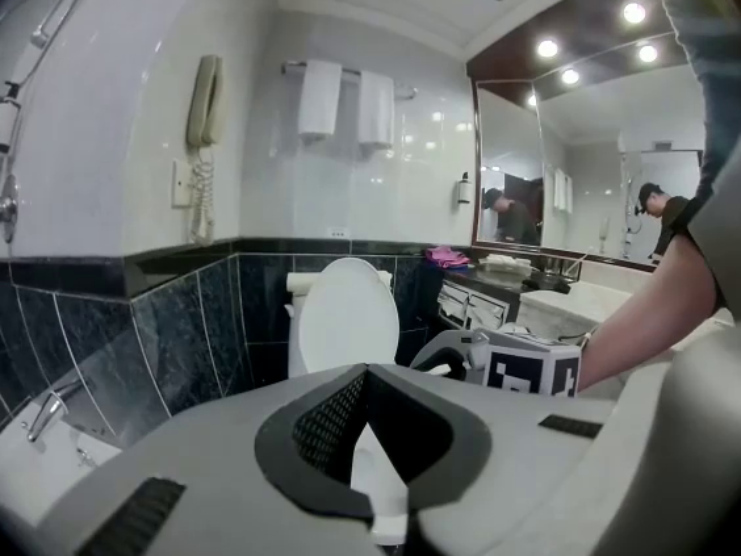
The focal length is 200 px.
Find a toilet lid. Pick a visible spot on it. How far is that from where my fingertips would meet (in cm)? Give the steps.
Where the fingertips would meet: at (379, 356), depth ≈ 11.0 cm
Toilet lid: at (348, 324), depth ≈ 66.6 cm
Forward = object depth − fingertip depth = 66.6 − 11.0 = 55.6 cm
Right of the fingertips ≈ -6.7 cm
Down from the fingertips ≈ 14.9 cm
Distance = √(forward² + right² + down²) = √(55.6² + (-6.7)² + 14.9²) = 58.0 cm
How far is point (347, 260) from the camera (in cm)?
66.6
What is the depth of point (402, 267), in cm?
94.7
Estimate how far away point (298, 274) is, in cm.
76.1
